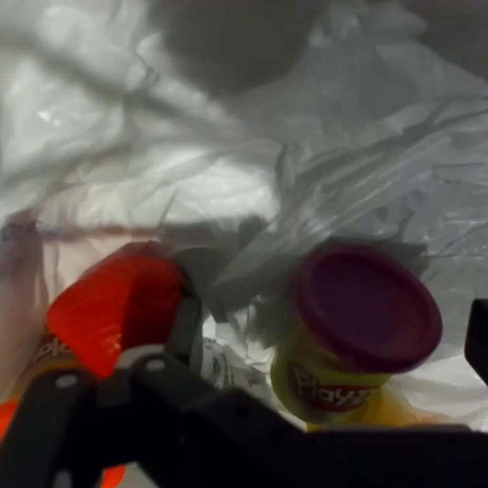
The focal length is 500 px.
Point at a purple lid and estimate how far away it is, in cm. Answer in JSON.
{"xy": [368, 310], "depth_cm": 17.1}
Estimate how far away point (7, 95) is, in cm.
13.0
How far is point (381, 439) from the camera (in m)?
0.09
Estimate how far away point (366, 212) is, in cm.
17.8
